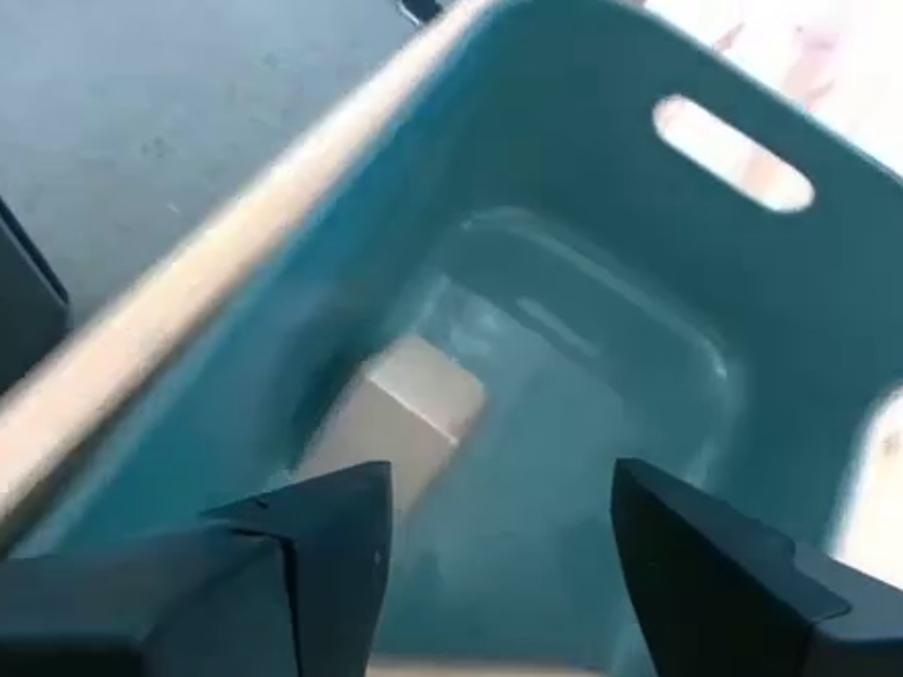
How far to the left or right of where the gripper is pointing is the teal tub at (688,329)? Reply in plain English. The arm's lateral step to align the jaws with the teal tub at (688,329) is 2.9 inches right.
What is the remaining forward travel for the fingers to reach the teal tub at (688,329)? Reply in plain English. Only counting the approach direction, the teal tub at (688,329) is forward of the fingertip plane by 4.8 inches.
